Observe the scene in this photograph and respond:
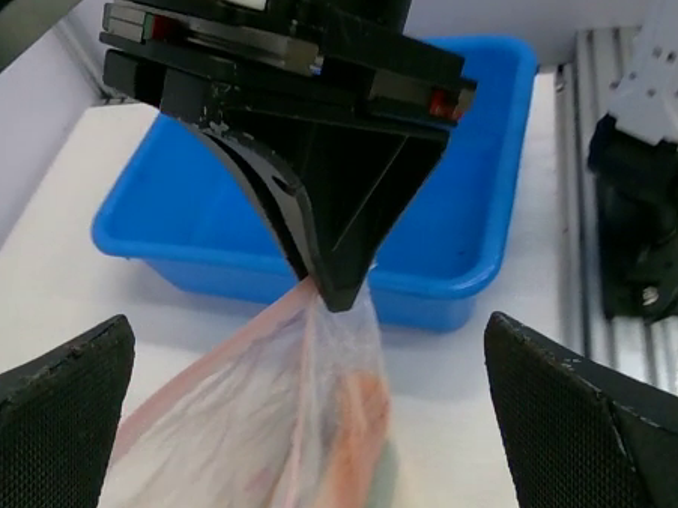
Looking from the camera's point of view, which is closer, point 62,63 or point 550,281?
point 550,281

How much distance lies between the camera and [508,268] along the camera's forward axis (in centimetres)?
58.5

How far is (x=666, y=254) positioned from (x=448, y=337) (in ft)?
0.687

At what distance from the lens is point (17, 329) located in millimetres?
678

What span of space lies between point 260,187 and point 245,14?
0.075 m

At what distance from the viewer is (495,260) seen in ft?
1.470

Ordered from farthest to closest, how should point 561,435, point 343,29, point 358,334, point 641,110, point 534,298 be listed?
1. point 534,298
2. point 641,110
3. point 358,334
4. point 343,29
5. point 561,435

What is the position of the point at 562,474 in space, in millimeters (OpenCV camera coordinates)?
(40, 40, 107)

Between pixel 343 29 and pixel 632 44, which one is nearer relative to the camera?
pixel 343 29

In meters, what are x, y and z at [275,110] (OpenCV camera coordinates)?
(-0.017, -0.038, 0.155)

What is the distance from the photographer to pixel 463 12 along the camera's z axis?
0.763 m

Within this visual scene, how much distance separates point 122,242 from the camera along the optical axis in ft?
1.800

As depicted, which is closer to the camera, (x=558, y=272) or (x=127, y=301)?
(x=558, y=272)

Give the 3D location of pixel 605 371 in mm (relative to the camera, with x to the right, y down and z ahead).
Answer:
(50, 22, 111)

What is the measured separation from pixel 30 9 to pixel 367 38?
79 millimetres

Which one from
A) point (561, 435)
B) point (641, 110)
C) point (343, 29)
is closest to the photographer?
point (561, 435)

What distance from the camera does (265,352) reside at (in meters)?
0.246

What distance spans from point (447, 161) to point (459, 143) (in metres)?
0.026

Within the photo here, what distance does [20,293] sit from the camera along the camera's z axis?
71.1 cm

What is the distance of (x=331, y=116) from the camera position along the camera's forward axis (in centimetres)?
16.8

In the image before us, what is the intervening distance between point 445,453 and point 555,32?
0.559 meters

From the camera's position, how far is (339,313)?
0.829ft

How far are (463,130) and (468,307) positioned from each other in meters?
0.246
